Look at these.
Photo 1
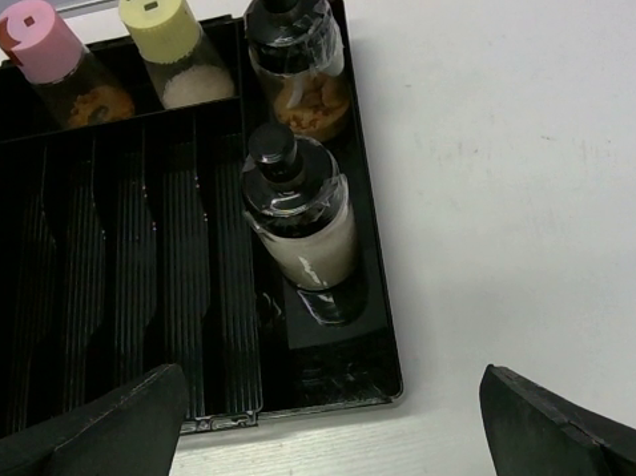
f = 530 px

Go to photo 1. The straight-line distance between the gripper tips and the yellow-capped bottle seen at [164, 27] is 31.1 centimeters.
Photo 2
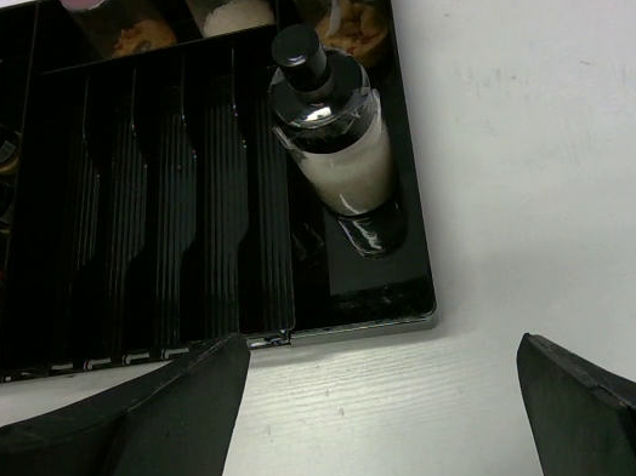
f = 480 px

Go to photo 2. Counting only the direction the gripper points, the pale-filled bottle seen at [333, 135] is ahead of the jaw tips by 14.9 centimeters.
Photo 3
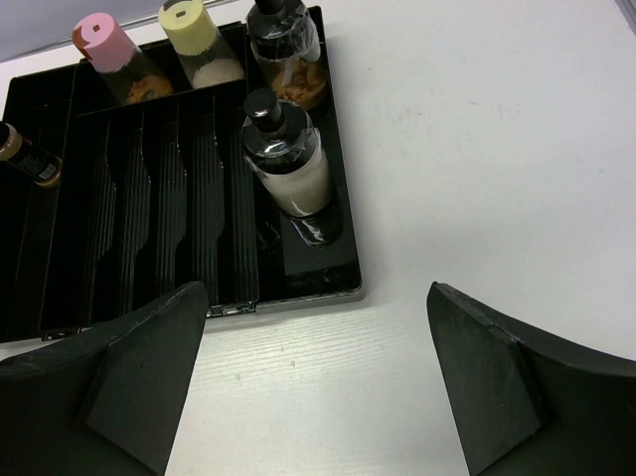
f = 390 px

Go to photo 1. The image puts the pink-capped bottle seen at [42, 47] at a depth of 36.1 centimeters.
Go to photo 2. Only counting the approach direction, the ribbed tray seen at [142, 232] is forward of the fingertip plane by 18.8 centimeters.
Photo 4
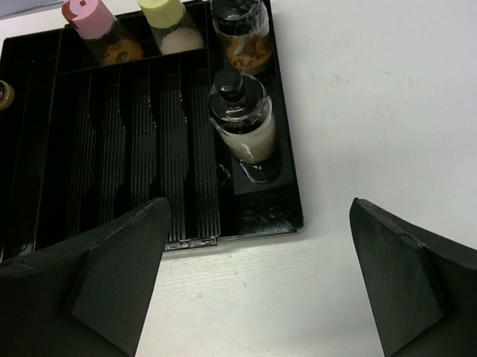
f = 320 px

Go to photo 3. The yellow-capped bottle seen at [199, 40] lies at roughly 38.2 centimeters from the camera.
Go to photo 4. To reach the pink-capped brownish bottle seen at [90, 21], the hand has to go left.
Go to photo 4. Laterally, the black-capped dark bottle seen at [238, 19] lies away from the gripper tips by 2.3 centimeters left.
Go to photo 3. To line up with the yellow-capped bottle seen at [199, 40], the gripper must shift left.
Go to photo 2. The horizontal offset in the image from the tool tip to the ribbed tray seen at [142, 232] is 18.7 centimeters left.
